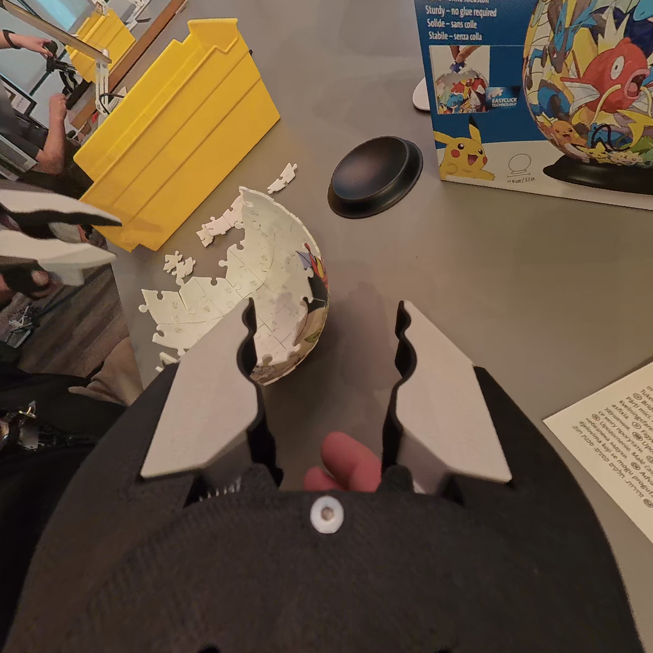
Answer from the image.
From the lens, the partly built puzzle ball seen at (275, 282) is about 199 mm away.
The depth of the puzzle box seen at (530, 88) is 135 mm.
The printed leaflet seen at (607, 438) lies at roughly 126 mm from the camera.
